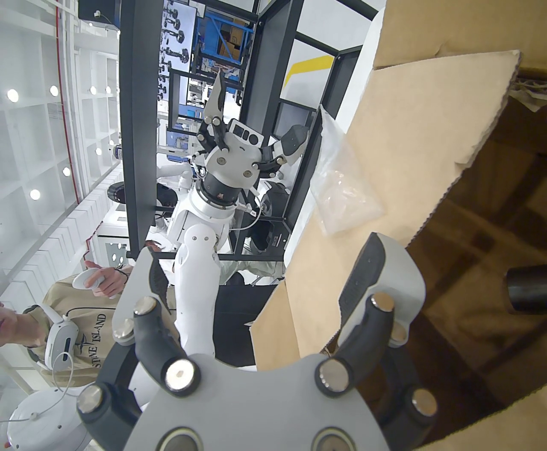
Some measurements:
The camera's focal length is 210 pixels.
In the depth comparison of the surface at x=208, y=162 and the surface at x=306, y=285, the closer one is the surface at x=306, y=285.
From the camera's viewpoint, the farther of the surface at x=409, y=276 and the surface at x=467, y=391 is the surface at x=467, y=391.
A string stretched from the surface at x=409, y=276 to the surface at x=467, y=391 would measure 0.241 metres.
From the surface at x=122, y=382 to the surface at x=298, y=198 it is 1.003 metres.
Of the surface at x=122, y=382 and the surface at x=255, y=118, the camera is farther from the surface at x=255, y=118.
The surface at x=298, y=198 sits 1.029 metres from the camera.
